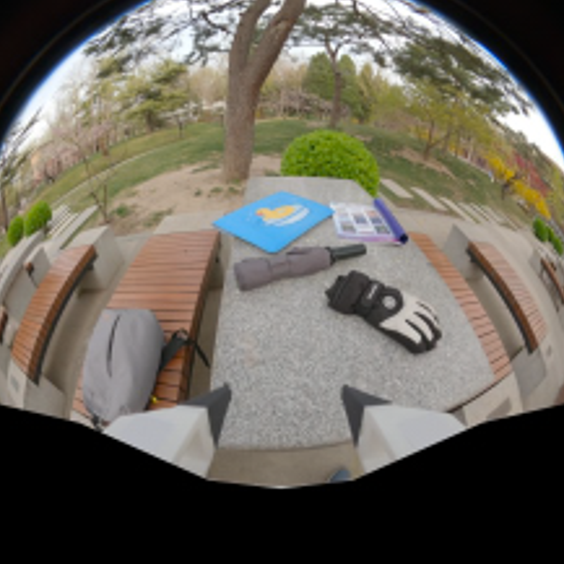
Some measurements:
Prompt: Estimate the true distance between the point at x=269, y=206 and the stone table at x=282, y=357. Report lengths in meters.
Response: That's roughly 0.53 m.

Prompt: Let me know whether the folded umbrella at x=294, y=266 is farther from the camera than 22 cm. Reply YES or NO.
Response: YES

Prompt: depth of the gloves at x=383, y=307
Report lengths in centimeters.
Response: 41 cm.

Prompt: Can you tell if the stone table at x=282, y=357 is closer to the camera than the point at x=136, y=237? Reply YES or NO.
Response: YES

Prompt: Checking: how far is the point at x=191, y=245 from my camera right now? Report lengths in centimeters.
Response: 125 cm, roughly.

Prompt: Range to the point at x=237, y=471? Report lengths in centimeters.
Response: About 74 cm.

